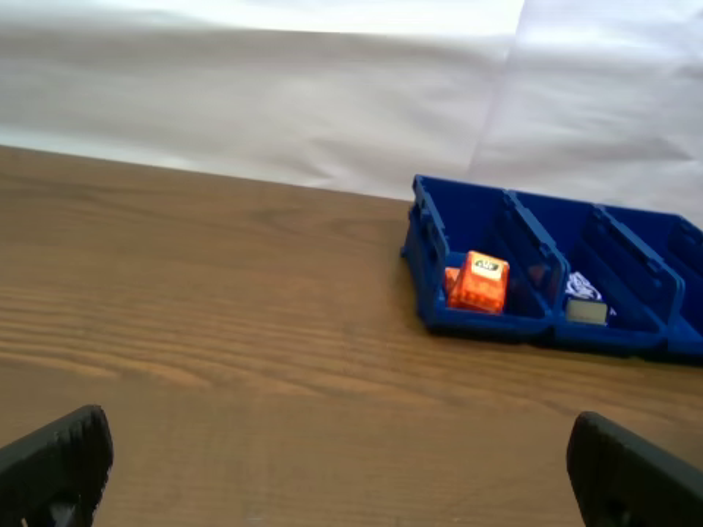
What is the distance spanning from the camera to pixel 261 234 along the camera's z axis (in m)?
0.49

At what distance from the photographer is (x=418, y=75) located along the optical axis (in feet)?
1.77

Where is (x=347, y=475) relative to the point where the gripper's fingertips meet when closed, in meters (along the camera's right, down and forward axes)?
(0.002, 0.087, 0.179)

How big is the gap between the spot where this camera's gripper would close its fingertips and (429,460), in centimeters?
22.2

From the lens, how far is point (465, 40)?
0.52 m

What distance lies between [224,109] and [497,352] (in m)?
0.40

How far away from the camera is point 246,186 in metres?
0.58

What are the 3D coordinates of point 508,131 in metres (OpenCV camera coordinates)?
(0.191, -0.161, 0.585)

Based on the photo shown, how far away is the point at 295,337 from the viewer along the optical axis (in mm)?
367

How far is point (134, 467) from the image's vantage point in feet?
0.83

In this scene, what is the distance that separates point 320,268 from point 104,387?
0.22 metres

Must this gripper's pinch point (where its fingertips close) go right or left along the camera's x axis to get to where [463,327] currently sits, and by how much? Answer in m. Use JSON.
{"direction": "right", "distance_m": 0.095}

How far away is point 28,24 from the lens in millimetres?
489

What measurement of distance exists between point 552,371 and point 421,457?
15.6 centimetres

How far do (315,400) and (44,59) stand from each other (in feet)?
1.60

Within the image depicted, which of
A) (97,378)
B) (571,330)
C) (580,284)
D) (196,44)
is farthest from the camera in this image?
(196,44)

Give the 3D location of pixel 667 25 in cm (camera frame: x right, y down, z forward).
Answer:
(34.7, -26.2, 53.6)

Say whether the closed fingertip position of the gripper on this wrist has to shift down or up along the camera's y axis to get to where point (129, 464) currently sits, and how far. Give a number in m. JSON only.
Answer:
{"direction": "down", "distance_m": 0.075}

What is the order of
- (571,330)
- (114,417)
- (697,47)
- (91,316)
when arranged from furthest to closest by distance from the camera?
(697,47), (571,330), (91,316), (114,417)

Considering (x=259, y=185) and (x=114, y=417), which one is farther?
(x=259, y=185)

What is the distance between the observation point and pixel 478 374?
371 millimetres

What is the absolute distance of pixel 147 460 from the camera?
0.26 meters

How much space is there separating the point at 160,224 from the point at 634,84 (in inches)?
22.05

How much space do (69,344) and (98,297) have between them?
2.12 inches

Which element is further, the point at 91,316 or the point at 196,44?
the point at 196,44

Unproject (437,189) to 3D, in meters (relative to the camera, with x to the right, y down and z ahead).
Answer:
(0.087, -0.075, 0.488)

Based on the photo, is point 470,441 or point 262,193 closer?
point 470,441
